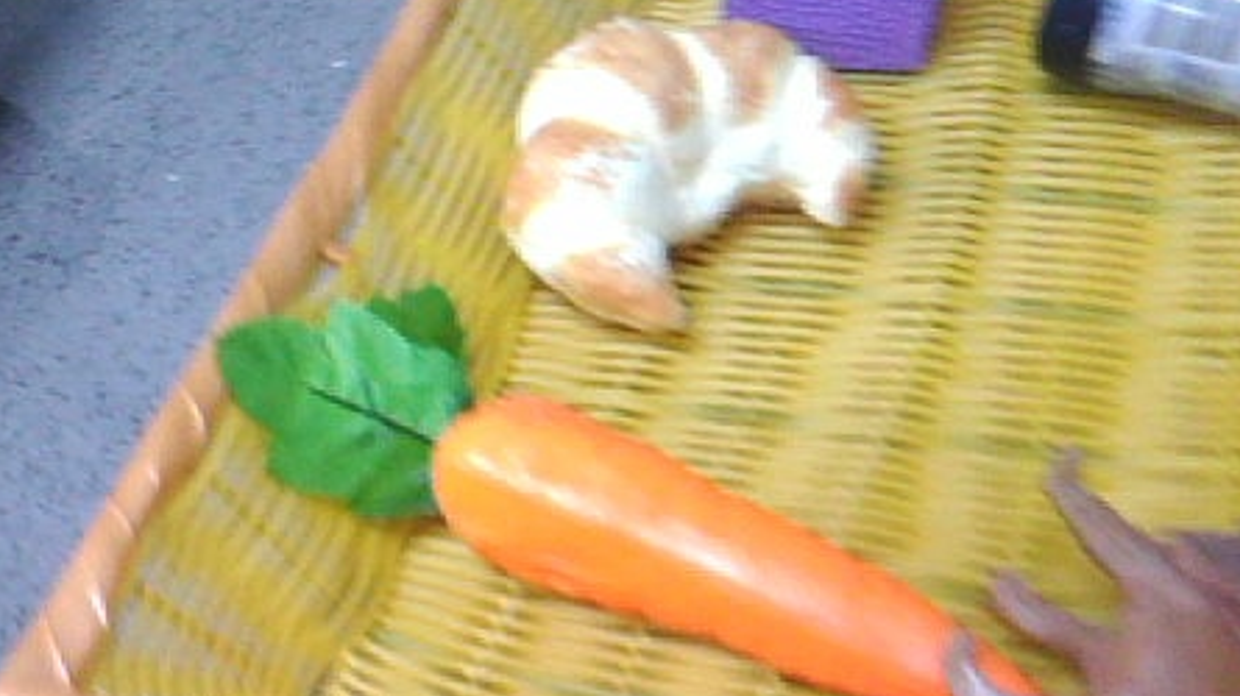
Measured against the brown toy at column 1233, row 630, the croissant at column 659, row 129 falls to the left in the image.
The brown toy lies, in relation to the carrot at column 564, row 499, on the right side of it in the image.
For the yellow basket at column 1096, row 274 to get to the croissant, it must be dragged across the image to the left.
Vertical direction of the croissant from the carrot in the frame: up
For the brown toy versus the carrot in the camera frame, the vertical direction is down.
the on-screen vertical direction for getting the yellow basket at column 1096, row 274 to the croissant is up
